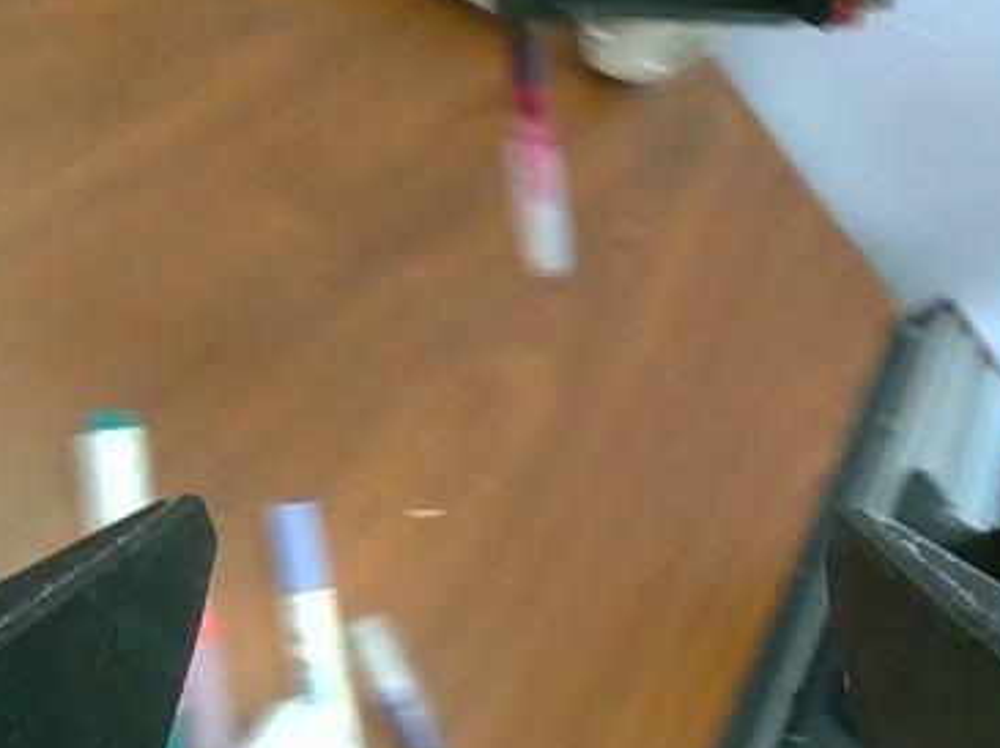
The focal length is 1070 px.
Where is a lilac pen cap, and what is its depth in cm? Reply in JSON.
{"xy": [297, 527], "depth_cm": 35.5}
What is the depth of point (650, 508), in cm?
48.9
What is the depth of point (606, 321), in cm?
52.6
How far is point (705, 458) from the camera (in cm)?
53.3
